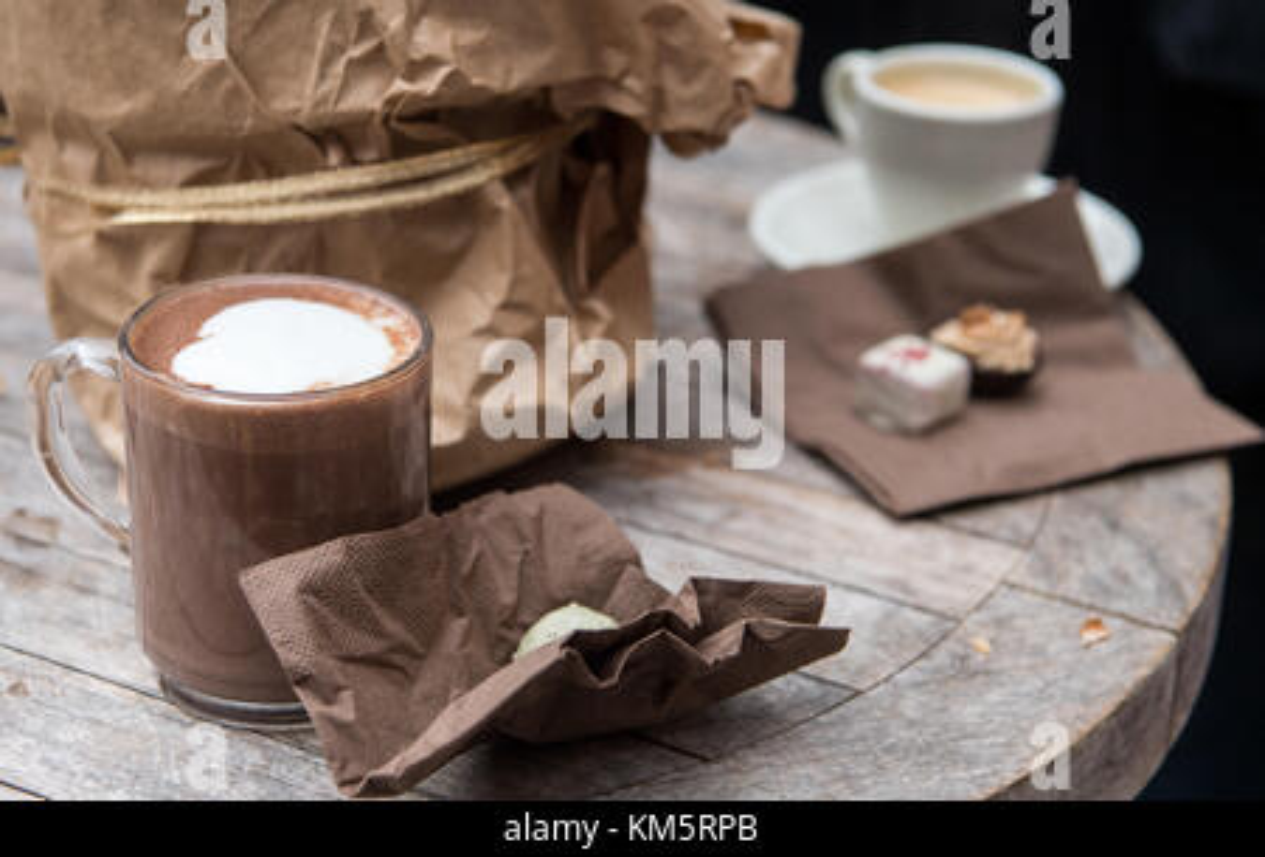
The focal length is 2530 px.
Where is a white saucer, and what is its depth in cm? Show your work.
Position in the image: (855, 229)
Opposite edges: (751, 214), (1139, 237)
Size in pixels = √((1139 − 751)² + (237 − 214)²) = 389 px
Actual size ≈ 15.1 cm
Depth = focal length × actual size ÷ size in pixels = 2530 × 15.1 ÷ 389 = 98.2 cm
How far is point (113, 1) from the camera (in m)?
0.71
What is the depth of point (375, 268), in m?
0.76
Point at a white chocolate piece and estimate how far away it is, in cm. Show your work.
Position in the image: (912, 386)
Opposite edges: (858, 389), (968, 380)
Size in pixels = √((968 − 858)² + (389 − 380)²) = 110 px
Actual size ≈ 3.6 cm
Depth = focal length × actual size ÷ size in pixels = 2530 × 3.6 ÷ 110 = 82.8 cm
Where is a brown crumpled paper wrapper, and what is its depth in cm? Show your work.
Position in the image: (468, 622)
Opposite edges: (276, 644), (844, 633)
Size in pixels = √((844 − 276)² + (644 − 633)²) = 568 px
Actual size ≈ 15.0 cm
Depth = focal length × actual size ÷ size in pixels = 2530 × 15.0 ÷ 568 = 66.8 cm
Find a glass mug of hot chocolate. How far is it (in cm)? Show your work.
Position in the image: (245, 456)
Opposite edges: (161, 681), (313, 276)
Size in pixels = √((313 − 161)² + (681 − 276)²) = 433 px
Actual size ≈ 11.5 cm
Depth = focal length × actual size ÷ size in pixels = 2530 × 11.5 ÷ 433 = 67.2 cm
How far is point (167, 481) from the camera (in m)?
0.67
